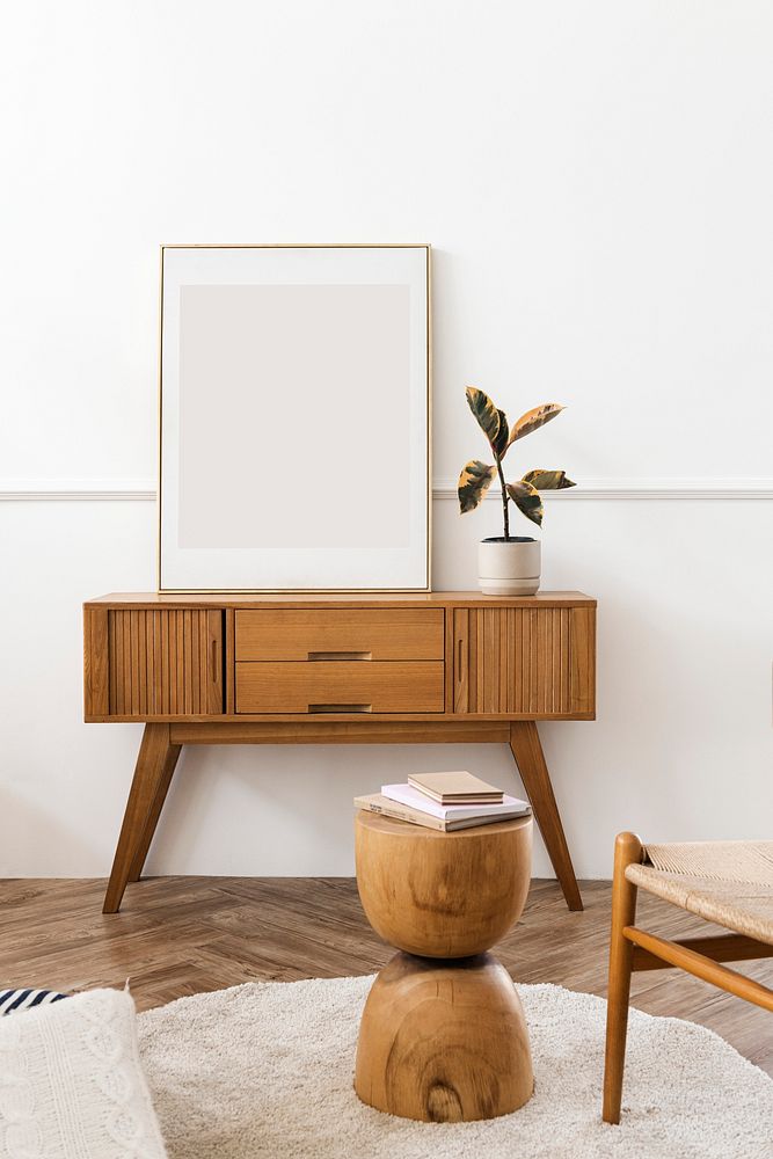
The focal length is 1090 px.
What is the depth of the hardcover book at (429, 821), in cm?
170.6
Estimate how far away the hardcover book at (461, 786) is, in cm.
172.4
